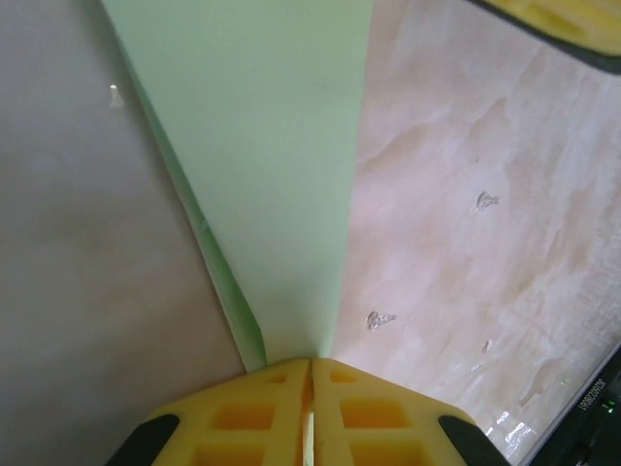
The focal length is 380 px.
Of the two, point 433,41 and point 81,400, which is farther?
point 433,41

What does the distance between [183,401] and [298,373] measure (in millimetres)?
24

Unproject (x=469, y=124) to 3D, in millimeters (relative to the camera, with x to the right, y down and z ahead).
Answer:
(45, -30, 103)

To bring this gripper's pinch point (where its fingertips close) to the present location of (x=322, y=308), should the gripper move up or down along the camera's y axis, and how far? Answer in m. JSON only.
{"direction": "up", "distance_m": 0.018}

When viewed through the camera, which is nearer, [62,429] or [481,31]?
[62,429]

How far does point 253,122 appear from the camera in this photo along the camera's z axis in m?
0.064

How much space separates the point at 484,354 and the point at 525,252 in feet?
0.150

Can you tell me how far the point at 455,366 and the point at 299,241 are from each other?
103 mm

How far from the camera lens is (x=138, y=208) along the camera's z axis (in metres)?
0.058

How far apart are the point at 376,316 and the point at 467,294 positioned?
0.047 meters

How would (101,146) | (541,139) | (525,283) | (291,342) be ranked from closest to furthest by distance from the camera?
(101,146), (291,342), (541,139), (525,283)

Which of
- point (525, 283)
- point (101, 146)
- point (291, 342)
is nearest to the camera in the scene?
point (101, 146)

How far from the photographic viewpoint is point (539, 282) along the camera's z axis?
17.3 cm

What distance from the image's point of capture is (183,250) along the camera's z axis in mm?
65

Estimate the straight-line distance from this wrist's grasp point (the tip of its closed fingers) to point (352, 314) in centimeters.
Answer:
1.9

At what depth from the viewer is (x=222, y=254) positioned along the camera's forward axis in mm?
69

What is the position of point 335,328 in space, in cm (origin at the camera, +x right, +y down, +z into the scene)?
(0.8, 2.3, 9.5)

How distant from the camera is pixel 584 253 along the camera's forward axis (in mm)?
202

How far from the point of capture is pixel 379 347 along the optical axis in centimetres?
11.0

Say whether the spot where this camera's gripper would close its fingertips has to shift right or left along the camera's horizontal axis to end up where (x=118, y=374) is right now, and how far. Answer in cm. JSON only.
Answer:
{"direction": "left", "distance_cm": 3.2}

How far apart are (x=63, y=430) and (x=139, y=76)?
5.7 cm

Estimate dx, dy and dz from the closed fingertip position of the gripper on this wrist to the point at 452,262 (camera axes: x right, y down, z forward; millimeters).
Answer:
(46, -26, 27)

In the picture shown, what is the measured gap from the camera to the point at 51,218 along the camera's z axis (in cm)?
5.2

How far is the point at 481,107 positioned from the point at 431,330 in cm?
7.0

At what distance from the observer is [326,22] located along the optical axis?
67 mm

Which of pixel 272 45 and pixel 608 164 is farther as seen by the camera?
pixel 608 164

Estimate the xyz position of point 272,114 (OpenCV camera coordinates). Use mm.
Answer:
(-6, -21, 66)
